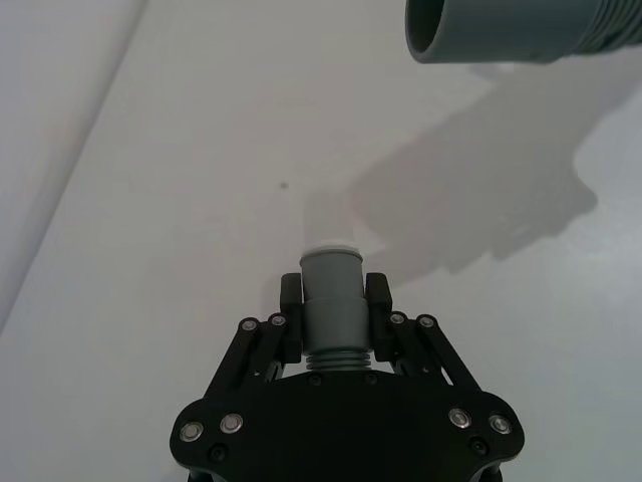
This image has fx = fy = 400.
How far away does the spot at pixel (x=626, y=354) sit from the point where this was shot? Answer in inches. About 6.8 in
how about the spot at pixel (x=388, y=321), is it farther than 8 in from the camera No
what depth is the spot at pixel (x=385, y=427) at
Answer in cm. About 9.0 cm
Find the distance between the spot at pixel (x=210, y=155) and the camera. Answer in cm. About 23.1 cm
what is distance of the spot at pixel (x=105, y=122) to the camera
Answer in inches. About 9.7 in
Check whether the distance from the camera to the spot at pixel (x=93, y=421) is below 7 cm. No
